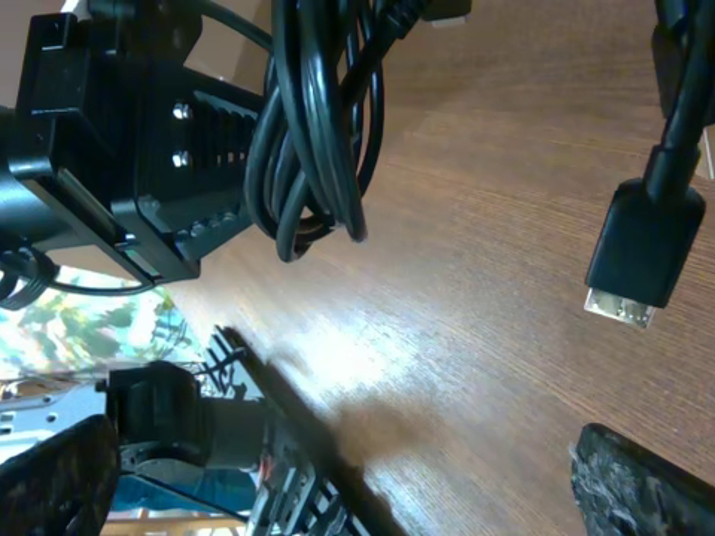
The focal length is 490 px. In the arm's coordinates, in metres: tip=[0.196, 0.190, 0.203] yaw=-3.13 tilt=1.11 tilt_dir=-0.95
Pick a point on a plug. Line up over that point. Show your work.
Plug: at (650, 228)
Going straight down, the gripper lands at: (700, 457)
Gap right in the image ≈ 0.053 m, ignoring height (the point only appears left of the landing spot because of the viewpoint)
Gap up in the image ≈ 0.035 m
Image right, in the arm's axes = (cos(yaw), sin(yaw)) = (cos(-3.13), sin(-3.13)) = (-1.000, -0.012)
Image up, in the arm's axes = (-sin(yaw), cos(yaw)) = (0.012, -1.000)
Move = gap right × image right + gap up × image up = 0.053 × (-1.000, -0.012) + 0.035 × (0.012, -1.000) = (-0.053, -0.036) m
Goal = tip + move = (0.196, 0.190) + (-0.053, -0.036) = (0.143, 0.154) m
Length of the move = √((-0.053)² + (-0.036)²) = 0.064 m
Already lined up (within 0.02 m)? 0.064 ≥ 0.02, so no
